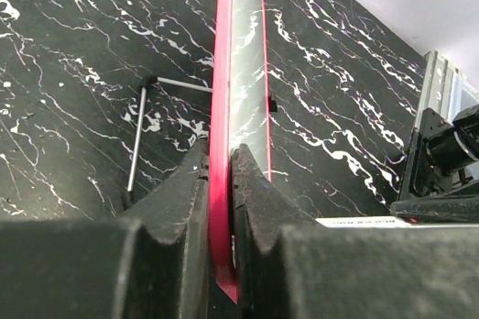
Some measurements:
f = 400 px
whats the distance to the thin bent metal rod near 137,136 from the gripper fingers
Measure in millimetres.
The thin bent metal rod near 137,136 is 270mm away.

